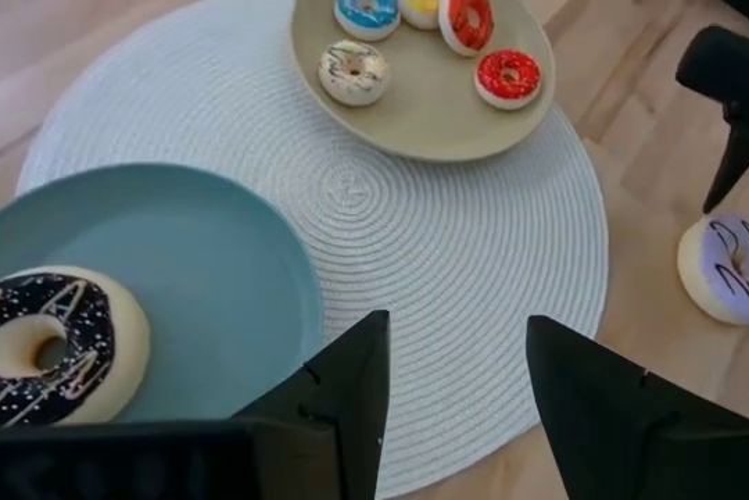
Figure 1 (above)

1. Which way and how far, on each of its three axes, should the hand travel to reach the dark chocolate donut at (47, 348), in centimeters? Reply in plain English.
18.7 cm left, 5.7 cm down and 8.4 cm forward from the fingertips.
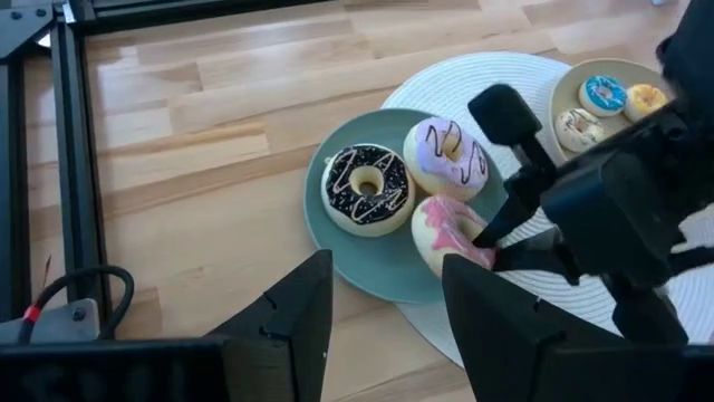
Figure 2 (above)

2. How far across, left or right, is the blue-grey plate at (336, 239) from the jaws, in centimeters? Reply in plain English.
Around 3.1 cm left.
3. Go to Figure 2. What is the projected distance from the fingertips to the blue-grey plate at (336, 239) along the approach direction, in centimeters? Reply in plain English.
Approximately 18.6 cm.
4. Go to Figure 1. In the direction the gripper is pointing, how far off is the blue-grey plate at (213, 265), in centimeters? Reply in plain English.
14.4 cm along the approach axis.
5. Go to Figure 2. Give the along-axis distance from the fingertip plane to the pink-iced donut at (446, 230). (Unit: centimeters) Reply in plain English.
It's 14.1 cm.
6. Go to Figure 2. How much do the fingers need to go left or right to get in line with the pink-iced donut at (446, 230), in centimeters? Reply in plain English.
Should be 5.1 cm right.
